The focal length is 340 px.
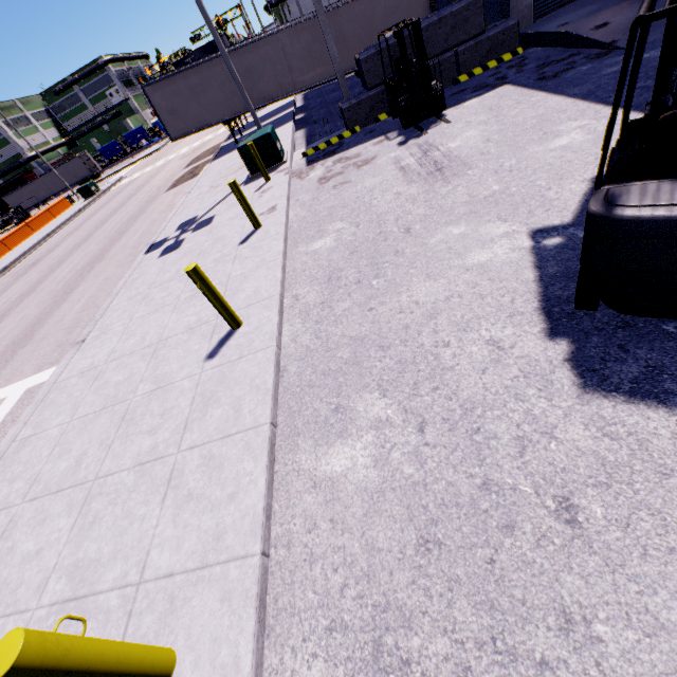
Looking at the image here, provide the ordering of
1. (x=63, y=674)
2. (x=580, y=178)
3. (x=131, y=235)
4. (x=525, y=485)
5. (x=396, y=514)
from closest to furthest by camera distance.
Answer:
(x=63, y=674) → (x=525, y=485) → (x=396, y=514) → (x=580, y=178) → (x=131, y=235)

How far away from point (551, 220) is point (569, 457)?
11.2 feet

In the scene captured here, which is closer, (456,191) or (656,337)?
(656,337)

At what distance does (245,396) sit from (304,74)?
20.3 meters

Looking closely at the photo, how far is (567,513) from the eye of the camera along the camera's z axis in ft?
7.76

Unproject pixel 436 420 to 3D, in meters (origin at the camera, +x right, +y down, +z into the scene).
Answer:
(0.93, 0.78, 3.22)

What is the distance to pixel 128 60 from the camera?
235ft

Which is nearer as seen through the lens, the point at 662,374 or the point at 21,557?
the point at 662,374

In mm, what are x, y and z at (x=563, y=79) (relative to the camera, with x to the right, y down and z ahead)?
(5248, -6038, 7902)

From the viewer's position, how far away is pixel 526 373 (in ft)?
10.5

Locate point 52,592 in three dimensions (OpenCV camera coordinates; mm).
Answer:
(-2840, 2525, 3359)

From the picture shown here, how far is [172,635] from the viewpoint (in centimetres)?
266

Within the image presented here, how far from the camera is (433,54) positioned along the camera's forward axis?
10.9 meters

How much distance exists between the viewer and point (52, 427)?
18.2 ft

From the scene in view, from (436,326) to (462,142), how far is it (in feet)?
19.0

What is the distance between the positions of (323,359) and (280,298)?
1766mm

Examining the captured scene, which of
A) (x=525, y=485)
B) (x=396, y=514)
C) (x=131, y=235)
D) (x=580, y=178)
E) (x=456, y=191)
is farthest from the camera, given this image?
(x=131, y=235)

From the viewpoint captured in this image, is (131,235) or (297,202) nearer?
(297,202)

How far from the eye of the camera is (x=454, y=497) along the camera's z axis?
2.71 meters

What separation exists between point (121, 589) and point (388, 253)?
528 cm

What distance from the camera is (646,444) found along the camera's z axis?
2465mm

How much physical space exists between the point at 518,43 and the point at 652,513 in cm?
1423

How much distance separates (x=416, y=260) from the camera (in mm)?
5152
